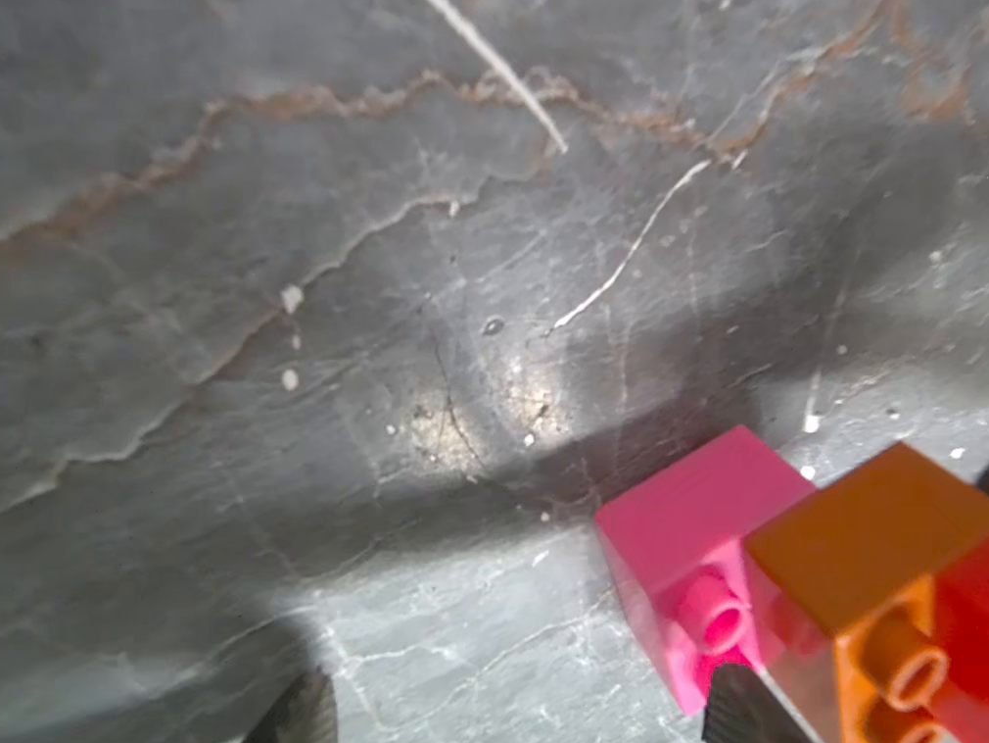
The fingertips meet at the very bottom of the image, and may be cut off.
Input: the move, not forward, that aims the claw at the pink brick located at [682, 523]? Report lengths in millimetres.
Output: 25 millimeters right and 16 millimeters up.
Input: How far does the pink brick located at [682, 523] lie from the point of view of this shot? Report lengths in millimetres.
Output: 105 millimeters.
